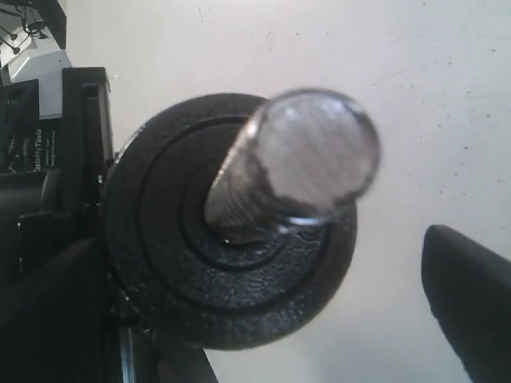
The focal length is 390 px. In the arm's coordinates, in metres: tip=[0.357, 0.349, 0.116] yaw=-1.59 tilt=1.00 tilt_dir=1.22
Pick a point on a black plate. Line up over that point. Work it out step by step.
Black plate: at (232, 263)
Where the gripper would land: (455, 236)
Offset right in the image ≈ 0.013 m, after correcting for the viewing angle (in raw pixels, the point is left of the landing spot)
Offset up in the image ≈ 0.010 m, after correcting for the viewing angle (in raw pixels, the point is below the landing spot)
Image right, in the arm's axes = (cos(yaw), sin(yaw)) = (cos(-1.59), sin(-1.59)) = (-0.019, -1.000)
Image up, in the arm's axes = (-sin(yaw), cos(yaw)) = (1.000, -0.019)
Move = offset right × image right + offset up × image up = 0.013 × (-0.019, -1.000) + 0.010 × (1.000, -0.019) = (0.010, -0.013) m
Goal = tip + move = (0.357, 0.349) + (0.010, -0.013) = (0.367, 0.336) m
Length of the move = √(0.010² + (-0.013)²) = 0.016 m
Already lined up (within 0.02 m)? 0.016 < 0.02, so yes
